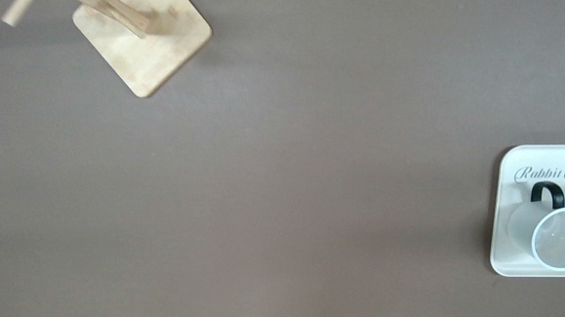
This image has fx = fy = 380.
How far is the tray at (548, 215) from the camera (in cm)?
64.7
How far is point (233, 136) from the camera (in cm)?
61.9
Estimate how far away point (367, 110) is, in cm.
60.0
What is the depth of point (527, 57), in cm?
57.1
